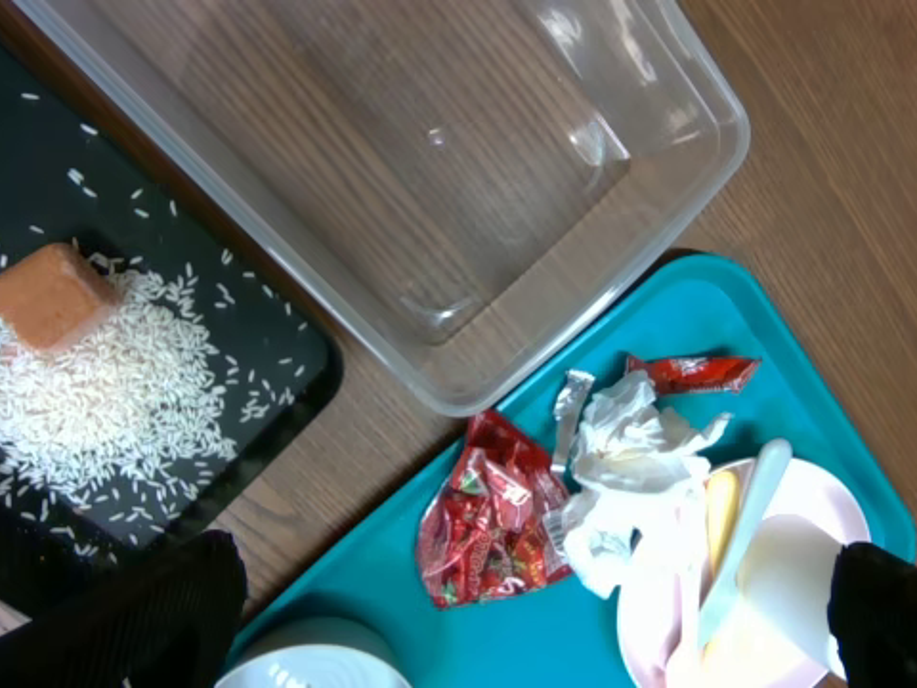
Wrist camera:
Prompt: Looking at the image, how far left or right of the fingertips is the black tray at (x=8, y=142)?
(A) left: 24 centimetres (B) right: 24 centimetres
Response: (A)

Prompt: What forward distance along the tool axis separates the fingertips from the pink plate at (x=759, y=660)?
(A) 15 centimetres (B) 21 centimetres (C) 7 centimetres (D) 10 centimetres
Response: (B)

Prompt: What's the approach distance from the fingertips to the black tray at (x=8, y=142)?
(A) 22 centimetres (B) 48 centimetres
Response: (A)

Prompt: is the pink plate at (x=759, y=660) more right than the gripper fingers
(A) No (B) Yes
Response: (B)

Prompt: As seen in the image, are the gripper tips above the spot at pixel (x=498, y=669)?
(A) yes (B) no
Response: (A)

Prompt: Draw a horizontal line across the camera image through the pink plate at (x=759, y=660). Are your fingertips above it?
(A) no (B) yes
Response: (B)

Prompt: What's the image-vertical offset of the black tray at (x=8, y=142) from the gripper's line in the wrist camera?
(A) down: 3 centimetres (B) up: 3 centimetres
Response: (B)

